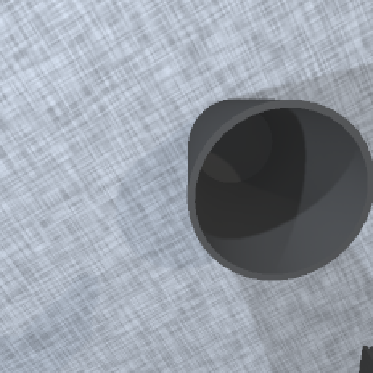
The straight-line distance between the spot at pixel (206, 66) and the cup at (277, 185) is 0.080 m.
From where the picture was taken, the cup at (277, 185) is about 0.288 m away.
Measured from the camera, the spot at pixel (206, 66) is 0.299 m away.
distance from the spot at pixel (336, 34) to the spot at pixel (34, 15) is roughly 0.171 m
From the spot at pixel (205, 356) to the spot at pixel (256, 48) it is 0.209 m.
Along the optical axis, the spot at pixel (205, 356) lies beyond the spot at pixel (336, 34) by 0.051 m.
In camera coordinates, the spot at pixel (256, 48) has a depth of 0.300 m.
